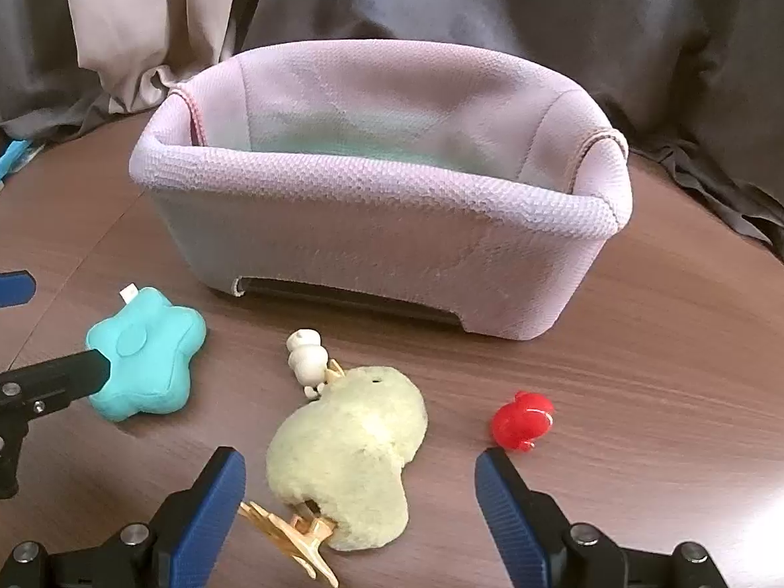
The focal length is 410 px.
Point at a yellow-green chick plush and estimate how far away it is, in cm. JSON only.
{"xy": [340, 454], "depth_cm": 13.5}
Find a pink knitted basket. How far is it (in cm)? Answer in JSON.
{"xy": [462, 182], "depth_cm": 12.7}
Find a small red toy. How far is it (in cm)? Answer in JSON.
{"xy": [524, 418], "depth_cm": 15.9}
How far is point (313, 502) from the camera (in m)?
0.14
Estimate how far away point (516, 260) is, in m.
0.15
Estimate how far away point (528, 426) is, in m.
0.16
